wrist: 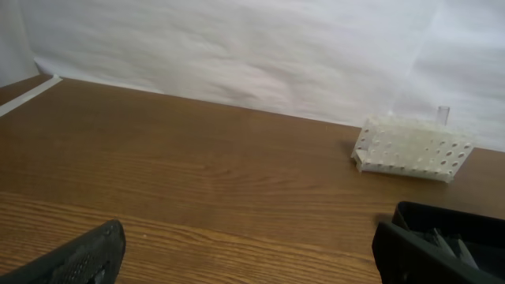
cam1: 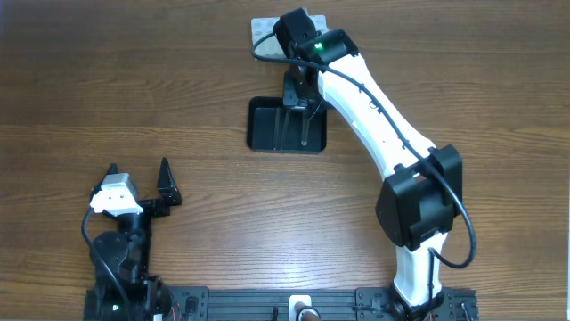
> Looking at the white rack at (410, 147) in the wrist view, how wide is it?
I'd say 10.0 cm.
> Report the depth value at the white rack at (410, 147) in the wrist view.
44.1 cm from the camera.
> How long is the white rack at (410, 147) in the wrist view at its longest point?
Roughly 18.6 cm at its longest.
